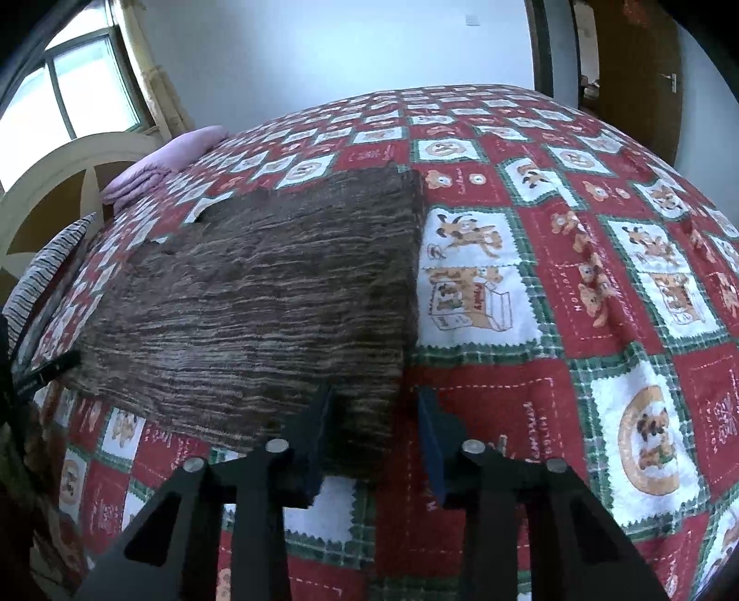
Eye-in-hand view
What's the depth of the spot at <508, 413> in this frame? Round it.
11 cm

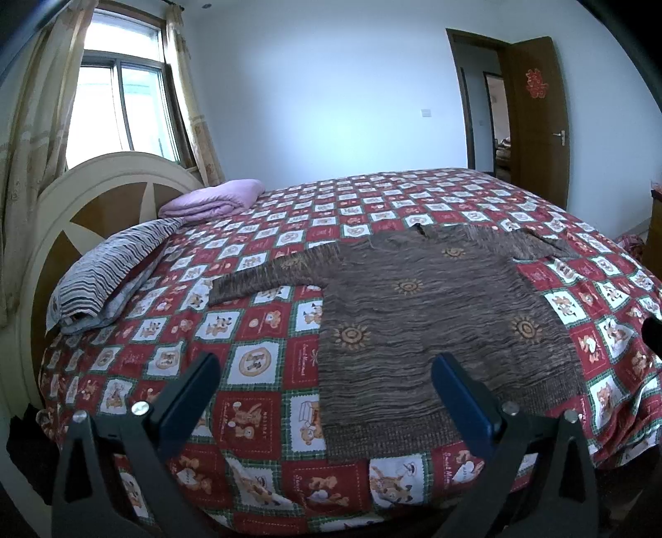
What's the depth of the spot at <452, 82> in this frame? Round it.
167 cm

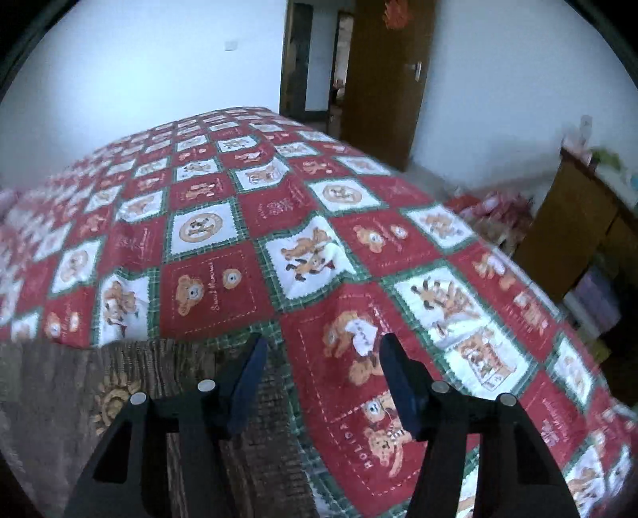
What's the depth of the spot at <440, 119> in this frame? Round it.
140 cm

